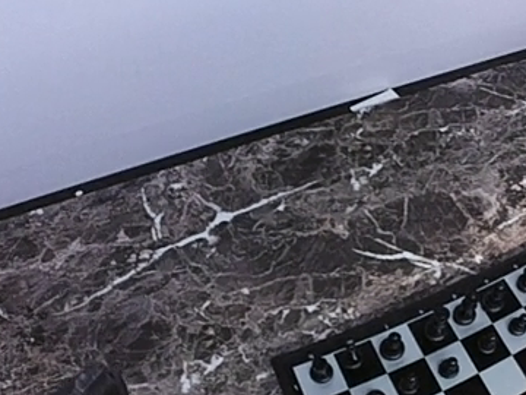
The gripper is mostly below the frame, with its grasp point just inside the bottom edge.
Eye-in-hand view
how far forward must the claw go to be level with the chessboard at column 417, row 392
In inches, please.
6in

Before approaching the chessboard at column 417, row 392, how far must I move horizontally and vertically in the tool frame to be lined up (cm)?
Right: 7cm / down: 23cm

